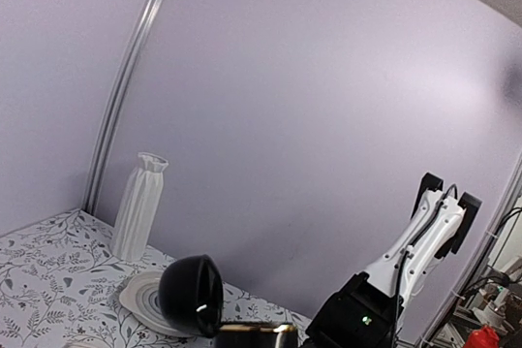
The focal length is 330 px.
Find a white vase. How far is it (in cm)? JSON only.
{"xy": [145, 182], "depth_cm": 65.7}
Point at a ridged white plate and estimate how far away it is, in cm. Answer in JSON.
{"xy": [138, 297], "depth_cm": 60.0}
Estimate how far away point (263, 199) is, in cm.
78.6
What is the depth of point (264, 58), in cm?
71.5
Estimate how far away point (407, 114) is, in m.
0.681
